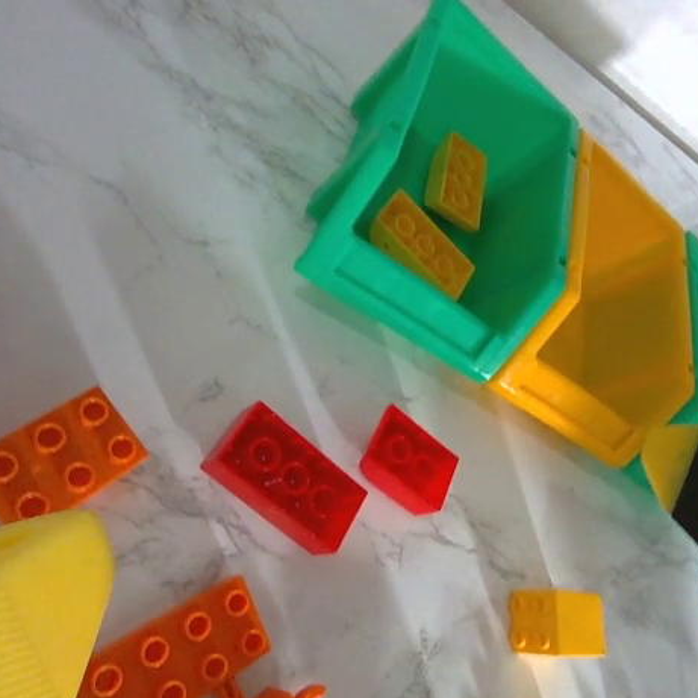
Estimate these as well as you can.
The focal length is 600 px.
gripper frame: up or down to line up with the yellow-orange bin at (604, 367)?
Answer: Down
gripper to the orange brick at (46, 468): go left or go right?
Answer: Left
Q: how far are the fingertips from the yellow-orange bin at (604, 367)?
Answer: 34.8 centimetres
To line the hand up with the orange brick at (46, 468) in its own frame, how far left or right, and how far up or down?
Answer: Left by 11.8 centimetres, then down by 5.2 centimetres
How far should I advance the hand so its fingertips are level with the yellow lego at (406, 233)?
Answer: 25.1 centimetres
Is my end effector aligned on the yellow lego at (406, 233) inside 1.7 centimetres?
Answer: No
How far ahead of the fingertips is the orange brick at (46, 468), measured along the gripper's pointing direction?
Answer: 7.9 centimetres
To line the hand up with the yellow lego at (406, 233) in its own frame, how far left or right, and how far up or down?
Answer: Left by 0.3 centimetres, then down by 2.8 centimetres
